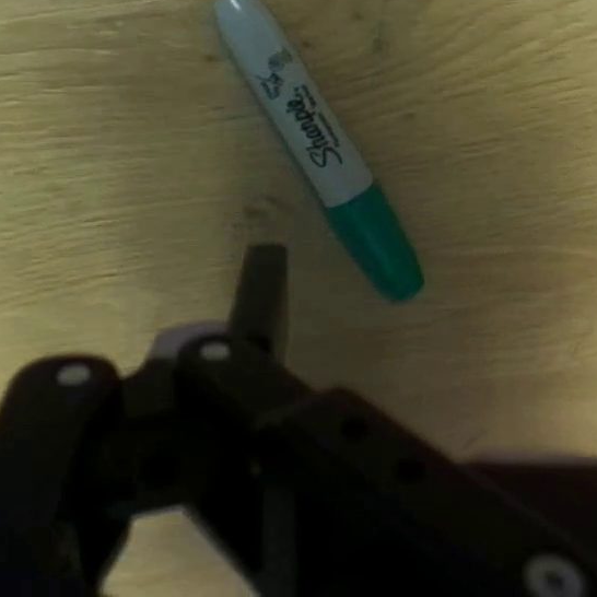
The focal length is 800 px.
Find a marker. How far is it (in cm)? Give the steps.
Pixel: (360, 215)
Edge pixels: (295, 160), (345, 130)
Size in the image = √((345 − 295)² + (160 − 130)²) = 58 px
True size ≈ 2.2 cm
Distance = focal length × true size ÷ size in the image = 800 × 2.2 ÷ 58 = 30.3 cm
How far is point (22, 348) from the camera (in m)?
0.32
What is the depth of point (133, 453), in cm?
11.2
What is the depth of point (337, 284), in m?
0.33
